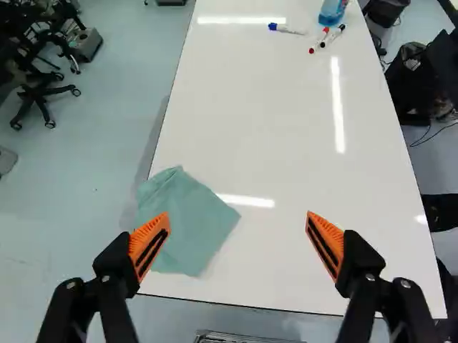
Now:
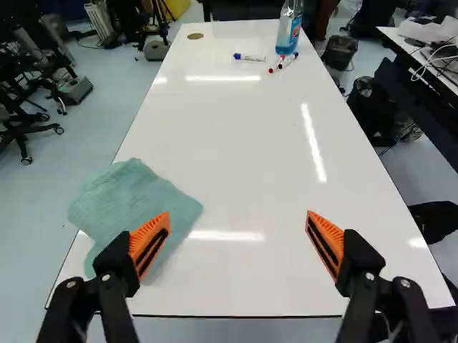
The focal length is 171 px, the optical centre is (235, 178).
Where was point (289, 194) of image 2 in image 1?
[319, 208]
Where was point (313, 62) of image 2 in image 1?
[360, 36]
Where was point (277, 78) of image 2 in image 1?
[317, 59]
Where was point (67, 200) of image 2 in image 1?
[95, 166]
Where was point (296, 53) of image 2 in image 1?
[343, 26]
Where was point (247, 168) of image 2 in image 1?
[281, 178]
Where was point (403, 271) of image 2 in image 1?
hidden
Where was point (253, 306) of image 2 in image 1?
[282, 302]
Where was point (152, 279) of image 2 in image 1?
[201, 275]
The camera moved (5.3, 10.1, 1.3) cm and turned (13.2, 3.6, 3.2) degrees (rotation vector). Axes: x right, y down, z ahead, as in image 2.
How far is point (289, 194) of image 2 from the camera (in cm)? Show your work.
Same point in image 1: (319, 208)
Lens distortion: small
Corrected for the turn = (319, 208) rotated by (-13.2, -3.6, -3.2) degrees = (314, 245)
Shift in y = 245 − 194 = 51 px
Pixels from centre = 245 − 178 = 67 px
Depth = (focal length × move down − pixels from centre × move ahead) / shift = (171 × 10.1 − 67 × 1.3) / 51 = (1727.1 − 87.1) / 51 = 1640 / 51 = 32.2 cm
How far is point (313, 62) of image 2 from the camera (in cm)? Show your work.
Same point in image 1: (360, 36)
Lens distortion: too large to triangulate
Depth ≈ 62.0 cm
